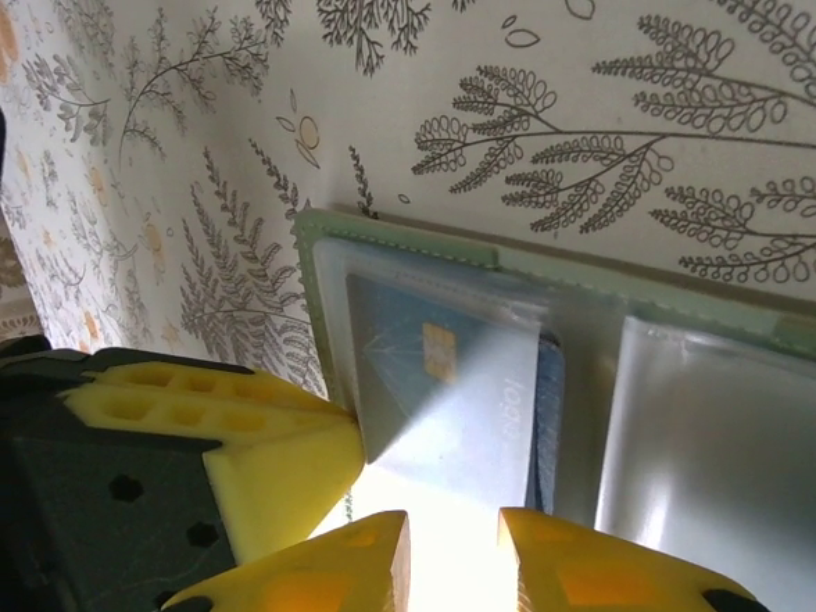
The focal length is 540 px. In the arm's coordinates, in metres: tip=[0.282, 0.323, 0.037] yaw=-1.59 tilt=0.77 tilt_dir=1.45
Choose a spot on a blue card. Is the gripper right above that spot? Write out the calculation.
Blue card: at (442, 392)
Spot straight below the gripper: (519, 485)
Offset right in the image ≈ -0.018 m
Offset up in the image ≈ 0.015 m
Image right, in the arm's axes = (cos(yaw), sin(yaw)) = (cos(-1.59), sin(-1.59)) = (-0.019, -1.000)
Image up, in the arm's axes = (-sin(yaw), cos(yaw)) = (1.000, -0.019)
Move = offset right × image right + offset up × image up = -0.018 × (-0.019, -1.000) + 0.015 × (1.000, -0.019) = (0.015, 0.018) m
New position = tip + move = (0.282, 0.323) + (0.015, 0.018) = (0.297, 0.341) m
Length of the move = √(0.015² + 0.018²) = 0.023 m
Lined up (within 0.02 m)? 0.023 ≥ 0.02, so no
